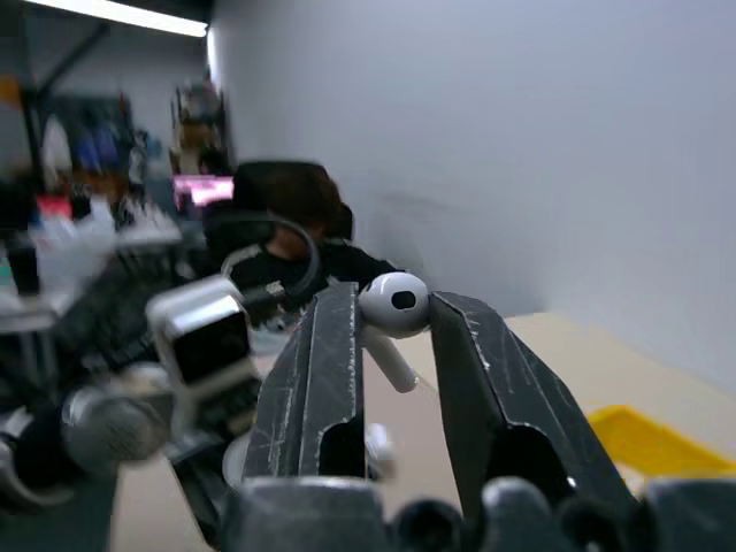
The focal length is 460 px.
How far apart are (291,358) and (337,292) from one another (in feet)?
0.075

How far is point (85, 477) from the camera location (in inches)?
12.38

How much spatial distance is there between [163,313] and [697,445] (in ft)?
1.509

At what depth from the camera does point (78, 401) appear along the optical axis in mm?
302

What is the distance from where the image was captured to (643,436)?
443 mm

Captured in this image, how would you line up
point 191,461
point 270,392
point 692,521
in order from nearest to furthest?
point 692,521 → point 270,392 → point 191,461

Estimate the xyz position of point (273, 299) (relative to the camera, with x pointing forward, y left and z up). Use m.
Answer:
(0.267, 0.052, -0.015)

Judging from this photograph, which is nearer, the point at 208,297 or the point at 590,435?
the point at 590,435

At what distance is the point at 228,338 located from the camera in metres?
0.241

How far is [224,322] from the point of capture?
23.5 cm

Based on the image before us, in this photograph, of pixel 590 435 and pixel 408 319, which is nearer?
pixel 590 435

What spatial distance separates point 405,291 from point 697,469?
452mm

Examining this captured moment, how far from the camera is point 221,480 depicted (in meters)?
0.214

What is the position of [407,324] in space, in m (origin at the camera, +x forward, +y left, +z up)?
(0.101, -0.010, -0.011)

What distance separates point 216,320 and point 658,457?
1.432 feet

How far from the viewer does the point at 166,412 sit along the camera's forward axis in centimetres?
30.2

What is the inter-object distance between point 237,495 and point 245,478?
0.010 m

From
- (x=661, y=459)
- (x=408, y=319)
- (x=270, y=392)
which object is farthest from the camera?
(x=661, y=459)

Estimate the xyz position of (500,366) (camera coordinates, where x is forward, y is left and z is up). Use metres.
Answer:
(0.068, -0.021, -0.014)

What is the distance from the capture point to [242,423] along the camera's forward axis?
0.232 meters

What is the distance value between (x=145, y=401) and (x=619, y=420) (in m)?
0.439

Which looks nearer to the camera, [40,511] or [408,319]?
[408,319]

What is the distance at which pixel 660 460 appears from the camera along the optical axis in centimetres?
42.9
